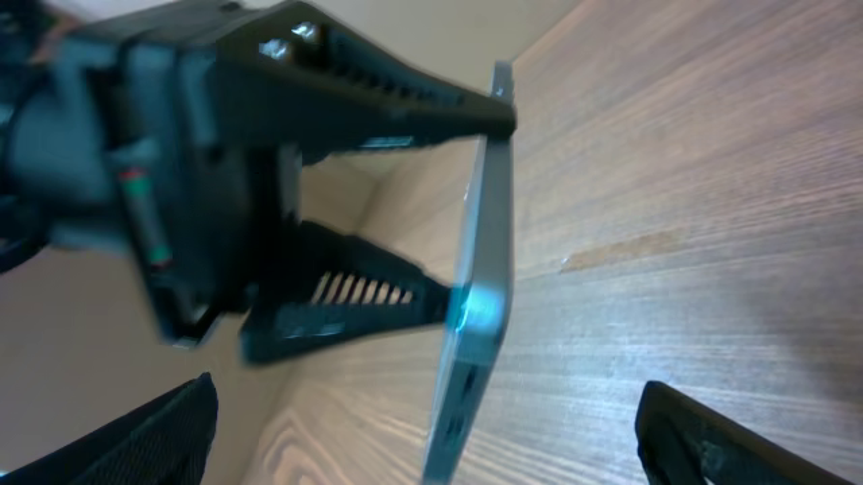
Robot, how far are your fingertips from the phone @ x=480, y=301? My estimate: 3.3 cm.
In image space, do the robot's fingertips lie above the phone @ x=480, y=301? No.
